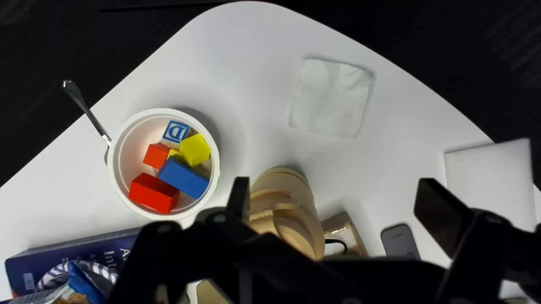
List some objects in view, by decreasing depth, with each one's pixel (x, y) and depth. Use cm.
- metal spoon: [69, 86]; 49.5 cm
- blue book: [23, 270]; 46.7 cm
- small wooden box: [340, 226]; 45.7 cm
- white napkin: [330, 98]; 45.7 cm
- white foam block: [497, 178]; 45.4 cm
- blue wooden block: [176, 131]; 45.3 cm
- red wooden block: [156, 155]; 45.2 cm
- white bowl: [127, 152]; 44.5 cm
- yellow wooden block: [194, 150]; 44.1 cm
- red wooden block: [146, 189]; 43.5 cm
- blue wooden block: [173, 172]; 43.3 cm

